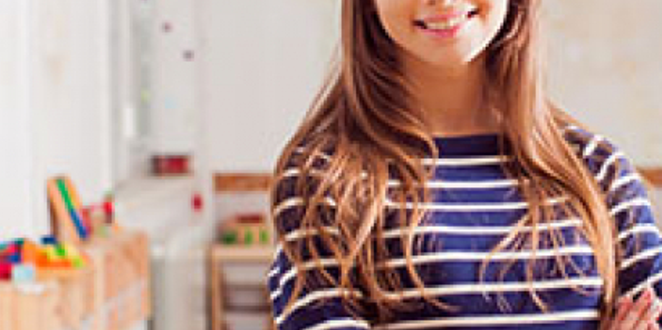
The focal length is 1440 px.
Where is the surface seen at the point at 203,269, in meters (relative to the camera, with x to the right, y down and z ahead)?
(-0.51, 0.41, 5.76)

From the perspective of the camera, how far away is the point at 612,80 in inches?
232

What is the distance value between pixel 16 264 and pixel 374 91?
7.71ft

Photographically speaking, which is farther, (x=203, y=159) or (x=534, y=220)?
(x=203, y=159)

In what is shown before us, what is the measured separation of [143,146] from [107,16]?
2.97ft

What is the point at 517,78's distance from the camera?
143 centimetres

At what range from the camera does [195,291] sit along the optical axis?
18.3 feet

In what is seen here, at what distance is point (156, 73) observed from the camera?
5.67 meters

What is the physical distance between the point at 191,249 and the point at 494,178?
13.7 feet

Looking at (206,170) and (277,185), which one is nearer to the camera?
(277,185)

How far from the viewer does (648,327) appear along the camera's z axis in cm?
140

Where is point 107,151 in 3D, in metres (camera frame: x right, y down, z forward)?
(-0.72, -0.04, 4.67)

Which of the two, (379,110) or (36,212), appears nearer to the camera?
(379,110)

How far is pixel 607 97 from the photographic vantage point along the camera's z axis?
5903 mm

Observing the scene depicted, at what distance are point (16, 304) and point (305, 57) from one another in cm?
282

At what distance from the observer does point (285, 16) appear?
6053 mm

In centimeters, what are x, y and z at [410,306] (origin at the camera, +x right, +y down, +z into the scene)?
(7, 13, 134)

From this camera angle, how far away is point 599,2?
589cm

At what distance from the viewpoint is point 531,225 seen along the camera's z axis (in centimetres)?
136

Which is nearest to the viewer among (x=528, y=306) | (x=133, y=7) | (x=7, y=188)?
(x=528, y=306)

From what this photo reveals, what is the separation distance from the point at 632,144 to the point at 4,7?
297 cm

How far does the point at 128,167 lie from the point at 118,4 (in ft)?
2.07

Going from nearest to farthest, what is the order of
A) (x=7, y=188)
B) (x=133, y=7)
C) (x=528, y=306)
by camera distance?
(x=528, y=306)
(x=7, y=188)
(x=133, y=7)
